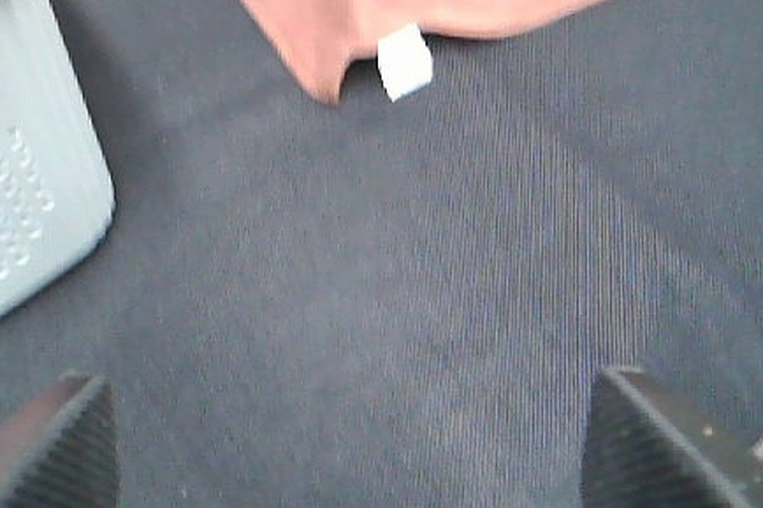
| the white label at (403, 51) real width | 31 mm |
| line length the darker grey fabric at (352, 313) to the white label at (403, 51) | 164 mm |
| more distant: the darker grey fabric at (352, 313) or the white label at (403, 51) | the white label |
